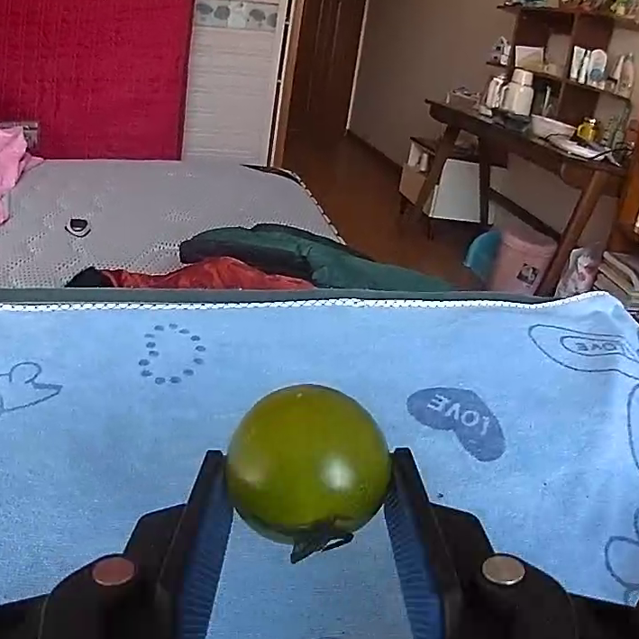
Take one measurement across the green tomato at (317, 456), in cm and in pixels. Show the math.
Actual size ≈ 3.3 cm
Endpoints: (249, 524), (364, 410)
Size in pixels = √((364 − 249)² + (524 − 410)²) = 162 px
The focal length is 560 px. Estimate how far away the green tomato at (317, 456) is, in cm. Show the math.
Depth = focal length × actual size / size in pixels = 560 × 3.3 / 162 = 11.4 cm
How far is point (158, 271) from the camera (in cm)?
123.9
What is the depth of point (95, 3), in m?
2.358
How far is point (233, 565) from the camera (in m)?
0.255
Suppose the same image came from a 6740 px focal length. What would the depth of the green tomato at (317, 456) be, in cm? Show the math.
Depth = focal length × actual size / size in pixels = 6740 × 3.3 / 162 = 137.3 cm
